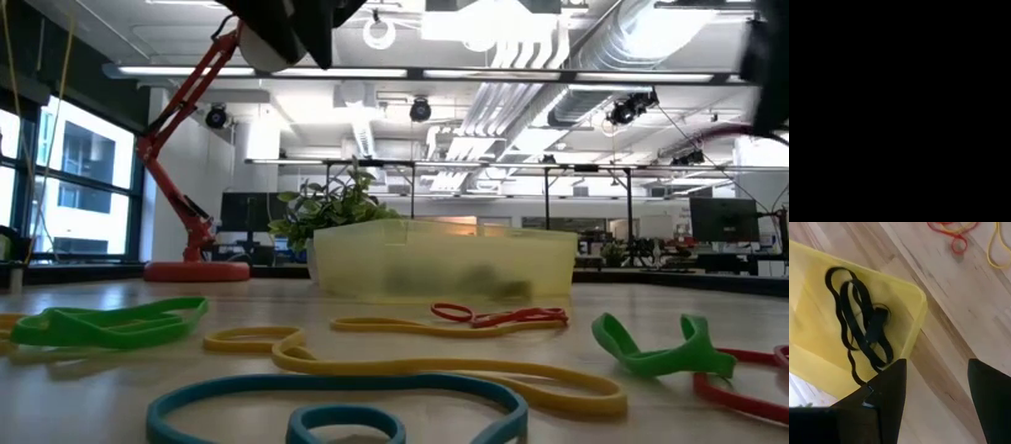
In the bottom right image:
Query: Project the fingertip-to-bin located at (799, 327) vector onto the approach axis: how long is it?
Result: Something like 254 millimetres.
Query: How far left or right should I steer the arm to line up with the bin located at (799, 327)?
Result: Maybe 241 millimetres left.
